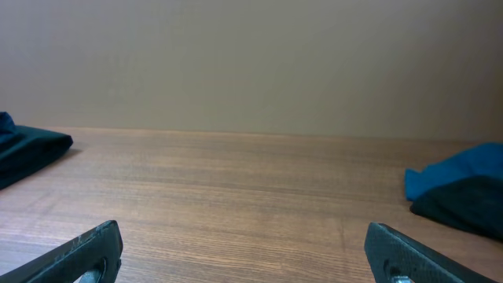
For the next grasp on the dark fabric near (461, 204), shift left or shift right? right
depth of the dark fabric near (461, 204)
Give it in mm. 342
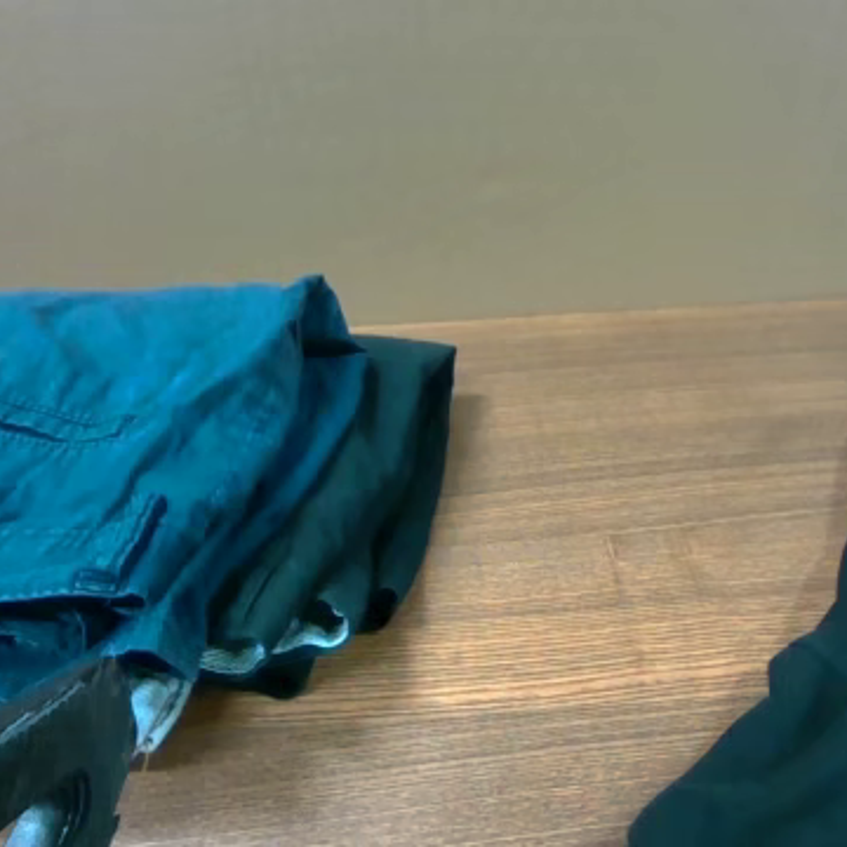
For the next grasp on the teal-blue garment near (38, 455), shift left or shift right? left
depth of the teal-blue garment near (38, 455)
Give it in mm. 285
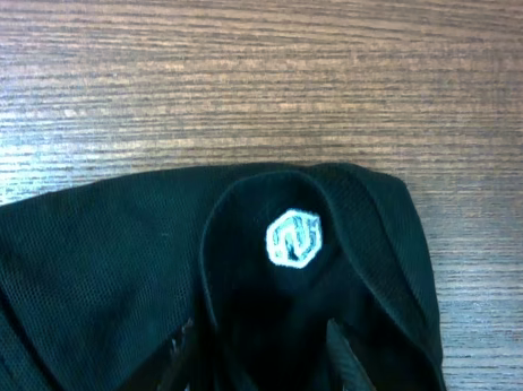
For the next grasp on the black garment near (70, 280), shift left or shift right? left
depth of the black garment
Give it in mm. 110
